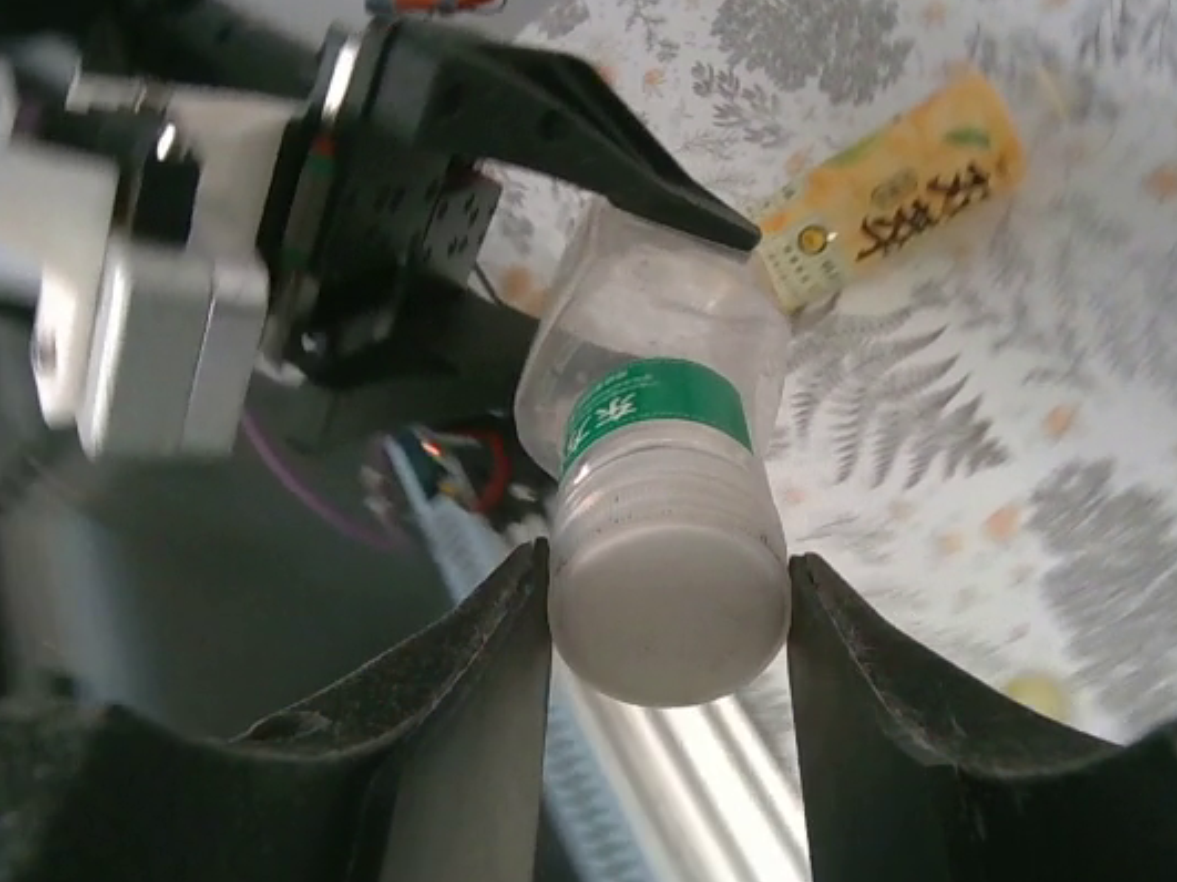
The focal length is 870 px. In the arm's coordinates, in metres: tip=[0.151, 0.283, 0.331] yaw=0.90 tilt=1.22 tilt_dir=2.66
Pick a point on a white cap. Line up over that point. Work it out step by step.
White cap: at (663, 601)
Where the gripper would land: (674, 565)
Offset right in the image ~ 0.005 m
Offset up in the image ~ -0.008 m
Image right, in the arm's axes = (cos(yaw), sin(yaw)) = (cos(0.90), sin(0.90)) = (0.622, 0.783)
Image up, in the arm's axes = (-sin(yaw), cos(yaw)) = (-0.783, 0.622)
Move = offset right * image right + offset up * image up = 0.005 * (0.622, 0.783) + (-0.008) * (-0.783, 0.622) = (0.009, -0.001) m
New position = tip + move = (0.151, 0.283) + (0.009, -0.001) = (0.160, 0.282) m
Length of the move = sqrt(0.009**2 + (-0.001)**2) = 0.009 m
Lined up before the move (within 0.02 m)? 0.009 < 0.02, so yes
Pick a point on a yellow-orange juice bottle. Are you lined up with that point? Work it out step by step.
Yellow-orange juice bottle: at (903, 191)
Where the gripper would land: (674, 565)
Offset right in the image ~ -0.009 m, after correcting for the viewing angle (in raw pixels, the point is right of the landing spot)
Offset up in the image ~ 0.234 m
Image right, in the arm's axes = (cos(yaw), sin(yaw)) = (cos(0.90), sin(0.90)) = (0.622, 0.783)
Image up, in the arm's axes = (-sin(yaw), cos(yaw)) = (-0.783, 0.622)
Move = offset right * image right + offset up * image up = -0.009 * (0.622, 0.783) + 0.234 * (-0.783, 0.622) = (-0.189, 0.139) m
New position = tip + move = (0.151, 0.283) + (-0.189, 0.139) = (-0.038, 0.422) m
Length of the move = sqrt((-0.189)**2 + 0.139**2) = 0.235 m
Lined up (within 0.02 m)? 0.235 >= 0.02, so no
